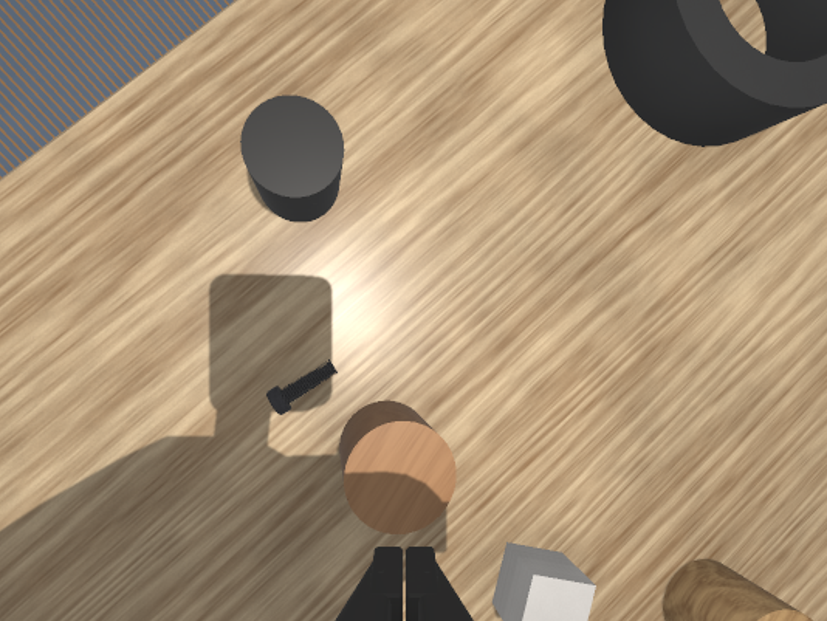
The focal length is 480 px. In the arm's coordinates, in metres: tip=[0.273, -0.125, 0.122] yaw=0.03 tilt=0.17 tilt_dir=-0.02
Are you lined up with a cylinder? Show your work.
Cylinder: pixel (395, 468)
Where the gripper would land: (369, 472)
Error right in the picture: about 0.010 m
Error up in the picture: about 0.001 m
Picture right, in the arm's axes = (cos(yaw), sin(yaw)) = (cos(0.03), sin(0.03)) = (1.000, 0.030)
Picture up, in the arm's axes = (-sin(yaw), cos(yaw)) = (-0.030, 1.000)
Move = error right * picture right + error up * picture up = 0.010 * (1.000, 0.030) + 0.001 * (-0.030, 1.000) = (0.010, 0.001) m
Target = tip + move = (0.273, -0.125) + (0.010, 0.001) = (0.283, -0.124) m
Distance to move = sqrt(0.010^2 + 0.001^2) = 0.010 m
Lined up (within 0.02 m)? 0.010 < 0.02, so yes
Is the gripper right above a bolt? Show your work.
Bolt: pixel (298, 387)
Where the gripper would land: (369, 472)
Error right in the picture: about -0.028 m
Error up in the picture: about 0.027 m
Picture right, in the arm's axes = (cos(yaw), sin(yaw)) = (cos(0.03), sin(0.03)) = (1.000, 0.030)
Picture up, in the arm's axes = (-sin(yaw), cos(yaw)) = (-0.030, 1.000)
Move = error right * picture right + error up * picture up = -0.028 * (1.000, 0.030) + 0.027 * (-0.030, 1.000) = (-0.029, 0.026) m
Target = tip + move = (0.273, -0.125) + (-0.029, 0.026) = (0.244, -0.099) m
Distance to move = sqrt((-0.029)^2 + 0.026^2) = 0.039 m
Lined up (within 0.02 m)? 0.039 >= 0.02, so no
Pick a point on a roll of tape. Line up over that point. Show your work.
Roll of tape: pixel (714, 68)
Where the gripper would land: (369, 472)
Error right in the picture: about 0.143 m
Error up in the picture: about 0.161 m
Picture right, in the arm's axes = (cos(yaw), sin(yaw)) = (cos(0.03), sin(0.03)) = (1.000, 0.030)
Picture up, in the arm's axes = (-sin(yaw), cos(yaw)) = (-0.030, 1.000)
Move = error right * picture right + error up * picture up = 0.143 * (1.000, 0.030) + 0.161 * (-0.030, 1.000) = (0.138, 0.165) m
Target = tip + move = (0.273, -0.125) + (0.138, 0.165) = (0.411, 0.040) m
Distance to move = sqrt(0.138^2 + 0.165^2) = 0.215 m
Lined up before the move (within 0.02 m)? 0.215 >= 0.02, so no
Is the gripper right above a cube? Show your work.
Cube: pixel (542, 598)
Where the gripper would land: (369, 472)
Error right in the picture: about 0.077 m
Error up in the picture: about -0.064 m
Picture right, in the arm's axes = (cos(yaw), sin(yaw)) = (cos(0.03), sin(0.03)) = (1.000, 0.030)
Picture up, in the arm's axes = (-sin(yaw), cos(yaw)) = (-0.030, 1.000)
Move = error right * picture right + error up * picture up = 0.077 * (1.000, 0.030) + (-0.064) * (-0.030, 1.000) = (0.079, -0.062) m
Target = tip + move = (0.273, -0.125) + (0.079, -0.062) = (0.352, -0.187) m
Distance to move = sqrt(0.079^2 + (-0.062)^2) = 0.100 m
Lined up (within 0.02 m)? 0.100 >= 0.02, so no
